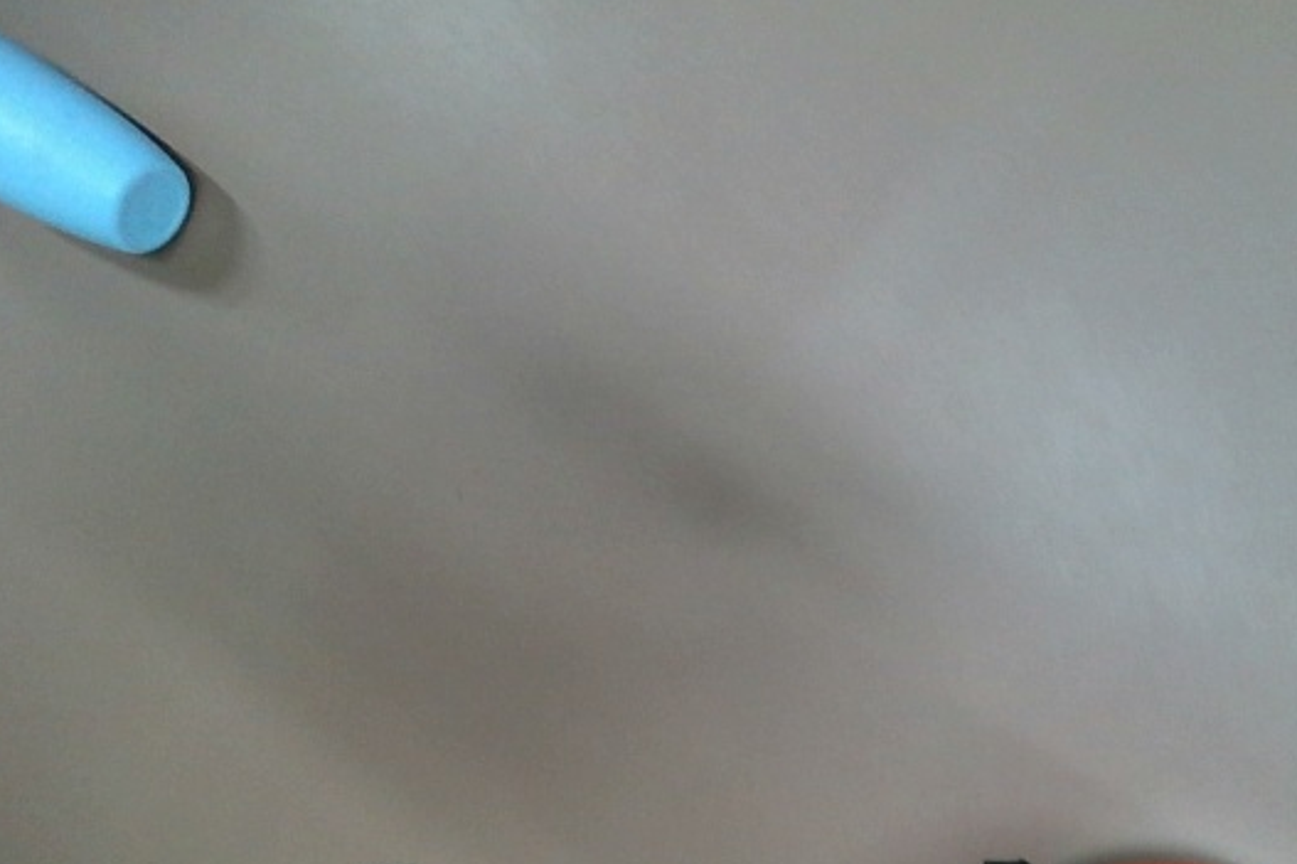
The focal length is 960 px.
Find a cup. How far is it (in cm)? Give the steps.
Location: (70, 173)
Edge pixels: (35, 217), (96, 94)
Apparent size = sqrt((96 - 35)**2 + (217 - 94)**2) = 137 px
True size ~ 7.2 cm
Distance from the camera = focal length * true size / apparent size = 960 * 7.2 / 137 = 50.5 cm
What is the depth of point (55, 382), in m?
0.555
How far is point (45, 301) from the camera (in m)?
0.549
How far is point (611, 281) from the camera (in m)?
0.482
